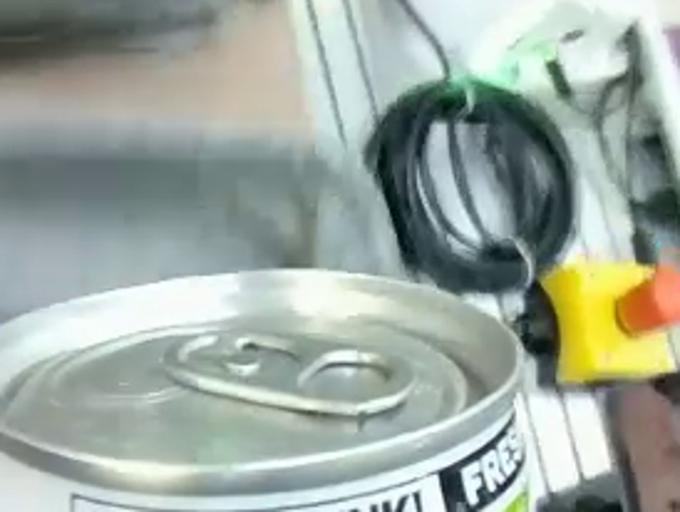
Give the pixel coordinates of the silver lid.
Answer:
[241,381]

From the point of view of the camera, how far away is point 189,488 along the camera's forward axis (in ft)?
0.284

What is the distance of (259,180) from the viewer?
0.321m

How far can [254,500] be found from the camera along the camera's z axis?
0.086 metres

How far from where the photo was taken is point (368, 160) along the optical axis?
596 millimetres

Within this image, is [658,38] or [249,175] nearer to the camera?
[249,175]

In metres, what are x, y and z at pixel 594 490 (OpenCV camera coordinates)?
(0.173, 0.154, 0.576)

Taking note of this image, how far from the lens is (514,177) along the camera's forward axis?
2.061ft

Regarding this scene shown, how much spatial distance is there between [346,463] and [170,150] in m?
0.221

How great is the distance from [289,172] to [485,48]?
35.2 centimetres

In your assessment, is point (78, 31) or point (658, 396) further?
point (658, 396)

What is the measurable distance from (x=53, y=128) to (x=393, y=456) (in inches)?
8.33

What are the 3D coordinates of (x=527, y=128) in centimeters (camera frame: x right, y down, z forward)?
(13.5, -9.3, 63.7)

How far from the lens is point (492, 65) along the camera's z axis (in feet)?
2.095

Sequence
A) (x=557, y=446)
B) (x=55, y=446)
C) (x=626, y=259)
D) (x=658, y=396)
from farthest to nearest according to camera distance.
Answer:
(x=626, y=259)
(x=557, y=446)
(x=658, y=396)
(x=55, y=446)

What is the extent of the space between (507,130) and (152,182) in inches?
14.84

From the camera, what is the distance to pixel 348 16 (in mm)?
642

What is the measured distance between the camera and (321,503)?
3.43 inches
